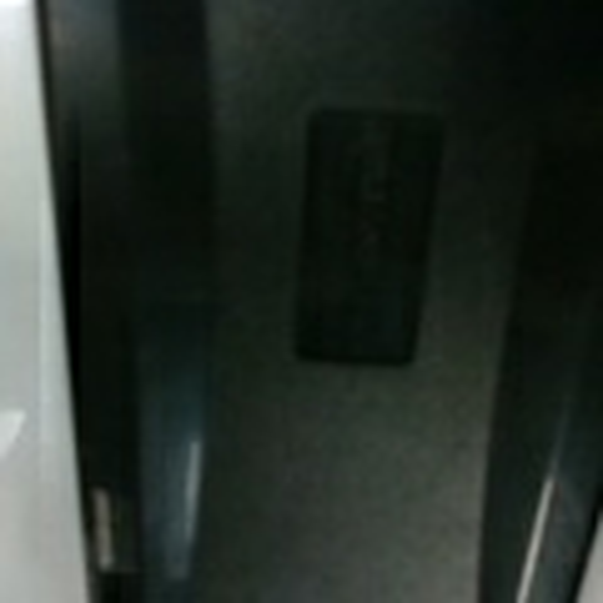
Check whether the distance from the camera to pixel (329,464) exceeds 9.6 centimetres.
No
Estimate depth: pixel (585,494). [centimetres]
6.9
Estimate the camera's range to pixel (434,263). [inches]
2.4
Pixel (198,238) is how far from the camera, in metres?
0.061
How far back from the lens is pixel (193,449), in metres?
0.069
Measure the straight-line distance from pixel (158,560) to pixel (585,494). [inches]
1.6
